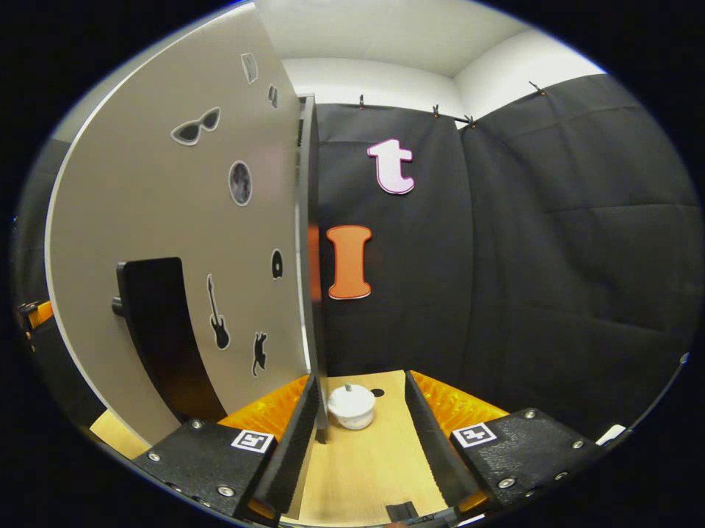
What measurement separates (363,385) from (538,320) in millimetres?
733

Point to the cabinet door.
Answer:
(177, 242)

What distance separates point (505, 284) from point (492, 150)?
0.698 m

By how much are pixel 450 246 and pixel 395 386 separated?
71.4cm

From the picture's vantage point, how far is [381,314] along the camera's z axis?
3.176ft

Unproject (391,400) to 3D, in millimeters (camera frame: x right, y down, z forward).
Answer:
(139, 550, 699)

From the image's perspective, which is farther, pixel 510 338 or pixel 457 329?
pixel 457 329

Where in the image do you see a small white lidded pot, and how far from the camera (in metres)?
(352, 406), 0.536 metres

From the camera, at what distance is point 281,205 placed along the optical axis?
1.141ft

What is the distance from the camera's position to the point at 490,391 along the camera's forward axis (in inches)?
30.29

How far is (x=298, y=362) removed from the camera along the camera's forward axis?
1.275ft

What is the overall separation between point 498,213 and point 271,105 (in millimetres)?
958

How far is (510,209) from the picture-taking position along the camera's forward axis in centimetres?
78.6

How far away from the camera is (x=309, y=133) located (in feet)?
1.248

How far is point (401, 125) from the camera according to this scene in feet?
3.122

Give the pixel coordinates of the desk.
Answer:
(361, 469)

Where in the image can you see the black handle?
(158, 330)

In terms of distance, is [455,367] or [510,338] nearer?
[510,338]

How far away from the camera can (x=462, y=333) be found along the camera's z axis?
3.281 feet

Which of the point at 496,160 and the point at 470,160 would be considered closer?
the point at 496,160

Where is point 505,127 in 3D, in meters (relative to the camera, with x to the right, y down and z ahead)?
(0.682, -0.704, 0.719)
